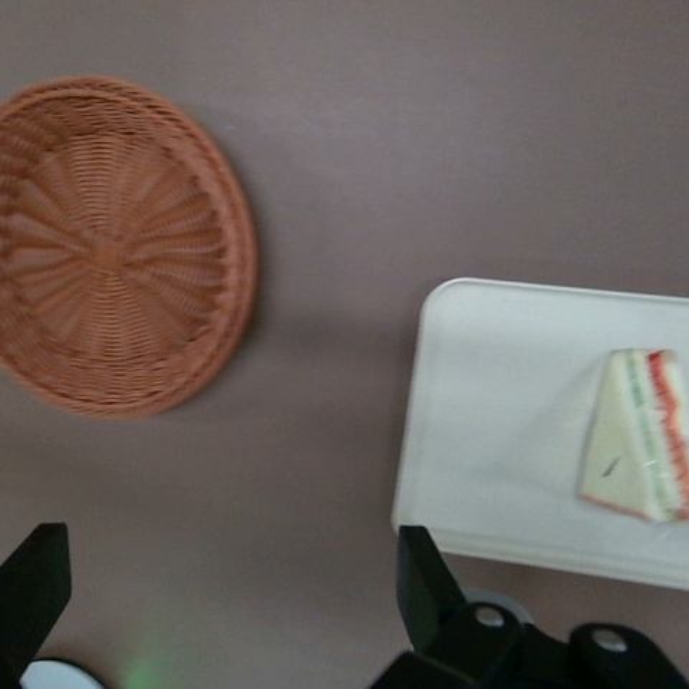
Does the TCP fall short of the tray located at column 491, row 416 after 60 cm along its heading?
no
Lateral offset direction of the tray located at column 491, row 416 relative to the TCP: left or right?
right
